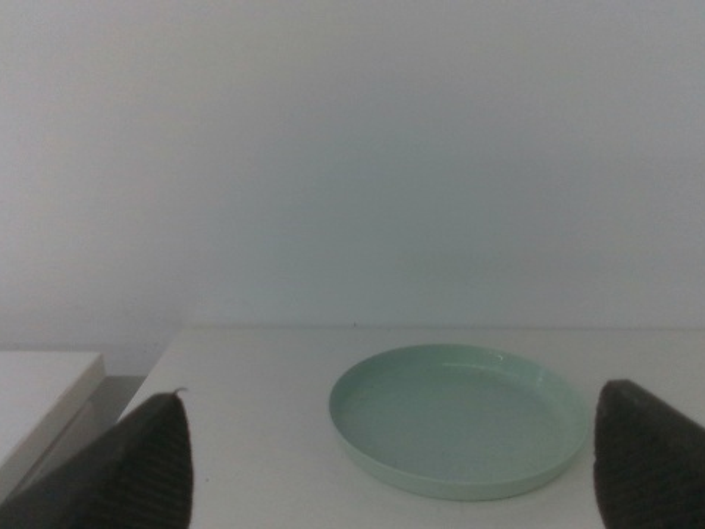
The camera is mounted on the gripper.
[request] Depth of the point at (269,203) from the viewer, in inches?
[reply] 24.7 in.
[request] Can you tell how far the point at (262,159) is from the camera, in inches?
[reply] 24.2 in.
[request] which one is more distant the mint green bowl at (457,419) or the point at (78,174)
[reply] The point at (78,174).
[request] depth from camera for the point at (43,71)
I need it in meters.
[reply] 0.598 m.
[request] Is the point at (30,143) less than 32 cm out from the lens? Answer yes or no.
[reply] No.
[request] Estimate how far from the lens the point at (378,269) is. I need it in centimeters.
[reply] 64.5 cm.
